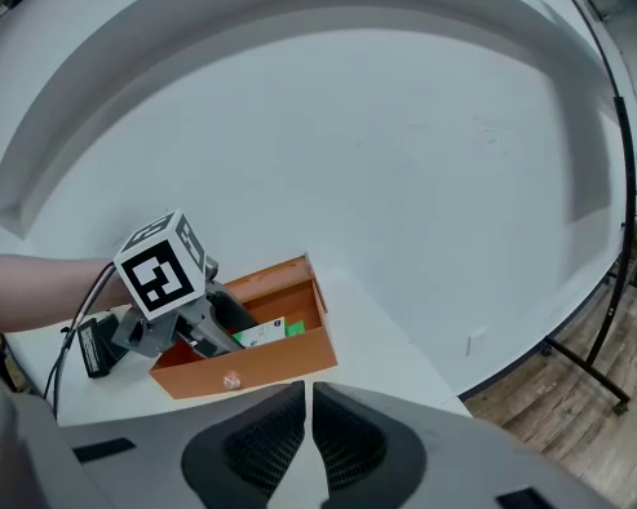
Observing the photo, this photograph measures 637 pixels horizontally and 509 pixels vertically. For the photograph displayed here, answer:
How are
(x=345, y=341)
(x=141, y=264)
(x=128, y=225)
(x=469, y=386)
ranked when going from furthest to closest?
(x=469, y=386) > (x=128, y=225) > (x=345, y=341) > (x=141, y=264)

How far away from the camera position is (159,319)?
160 mm

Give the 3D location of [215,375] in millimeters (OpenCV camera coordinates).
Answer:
(-127, 146, 192)

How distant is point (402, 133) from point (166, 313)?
0.569 meters

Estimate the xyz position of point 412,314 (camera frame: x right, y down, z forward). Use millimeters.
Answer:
(269, 163, 509)

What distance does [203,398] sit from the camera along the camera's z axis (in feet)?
0.655

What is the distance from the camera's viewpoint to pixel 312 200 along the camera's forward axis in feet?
1.403

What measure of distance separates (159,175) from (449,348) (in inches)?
38.70

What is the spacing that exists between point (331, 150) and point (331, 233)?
0.603 ft

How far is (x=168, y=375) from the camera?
18.5cm

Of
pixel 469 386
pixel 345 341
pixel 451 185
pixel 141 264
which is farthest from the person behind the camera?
pixel 469 386

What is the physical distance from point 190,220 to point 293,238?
24.2cm

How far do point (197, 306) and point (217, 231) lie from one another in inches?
10.30

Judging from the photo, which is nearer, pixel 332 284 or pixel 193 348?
pixel 193 348

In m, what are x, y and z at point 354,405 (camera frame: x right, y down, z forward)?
(0.015, 0.058, 0.062)

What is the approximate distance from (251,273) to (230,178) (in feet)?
0.707

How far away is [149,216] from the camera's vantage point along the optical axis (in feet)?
1.251

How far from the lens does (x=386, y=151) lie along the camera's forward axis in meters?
0.431

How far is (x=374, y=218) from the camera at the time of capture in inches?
17.82

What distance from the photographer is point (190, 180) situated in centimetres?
38.5

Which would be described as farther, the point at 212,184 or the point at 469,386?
the point at 469,386

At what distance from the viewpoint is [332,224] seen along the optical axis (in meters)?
0.442

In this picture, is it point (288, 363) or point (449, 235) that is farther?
point (449, 235)
